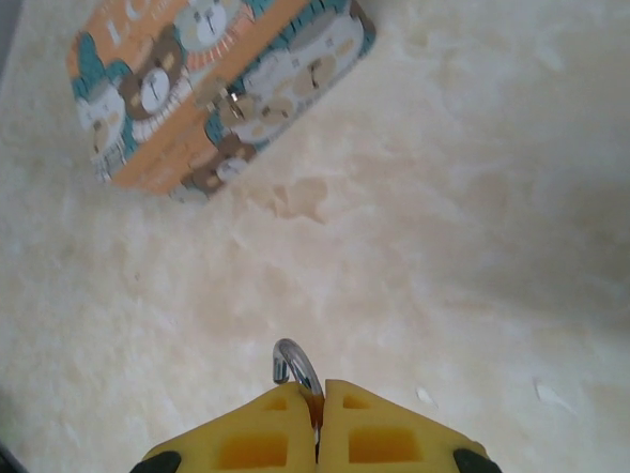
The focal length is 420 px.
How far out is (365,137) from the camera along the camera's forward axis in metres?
0.239

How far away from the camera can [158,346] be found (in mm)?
298

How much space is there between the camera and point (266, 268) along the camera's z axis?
0.259 meters

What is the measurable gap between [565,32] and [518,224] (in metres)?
0.091

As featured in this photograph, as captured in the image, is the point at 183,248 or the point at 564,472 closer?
the point at 564,472

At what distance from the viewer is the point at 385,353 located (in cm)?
21.1

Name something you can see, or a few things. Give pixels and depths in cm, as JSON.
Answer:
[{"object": "orange cartoon-printed rectangular box", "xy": [213, 81], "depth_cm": 21.4}]

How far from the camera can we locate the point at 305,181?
256 millimetres

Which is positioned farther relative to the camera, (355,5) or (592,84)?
(355,5)

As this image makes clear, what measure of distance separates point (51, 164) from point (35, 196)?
39 mm

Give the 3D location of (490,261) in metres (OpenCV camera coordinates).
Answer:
(0.080, 0.012, 0.193)

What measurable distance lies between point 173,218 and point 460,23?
226 millimetres

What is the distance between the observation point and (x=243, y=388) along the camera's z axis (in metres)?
0.252

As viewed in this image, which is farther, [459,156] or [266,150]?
[266,150]

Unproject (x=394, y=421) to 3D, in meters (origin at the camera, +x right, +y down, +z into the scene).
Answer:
(0.014, 0.032, 0.072)

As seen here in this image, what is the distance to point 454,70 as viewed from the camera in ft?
0.718

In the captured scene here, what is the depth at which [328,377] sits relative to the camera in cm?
22.5

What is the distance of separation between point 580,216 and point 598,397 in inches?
2.87
